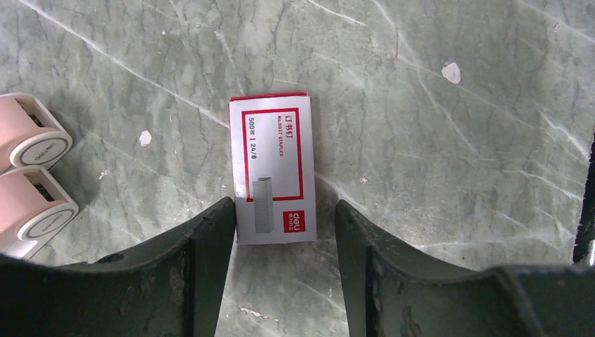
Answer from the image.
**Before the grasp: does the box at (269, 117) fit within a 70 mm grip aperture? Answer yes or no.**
Yes

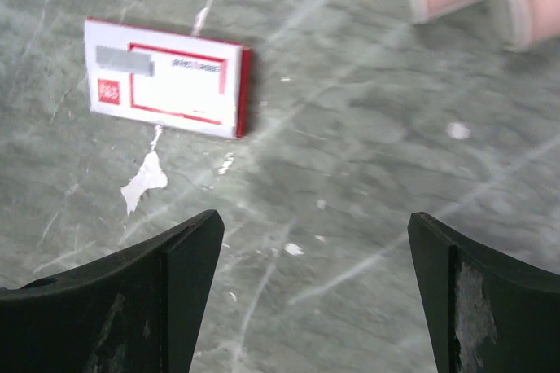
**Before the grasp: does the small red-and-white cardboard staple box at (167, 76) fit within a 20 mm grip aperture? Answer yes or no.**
No

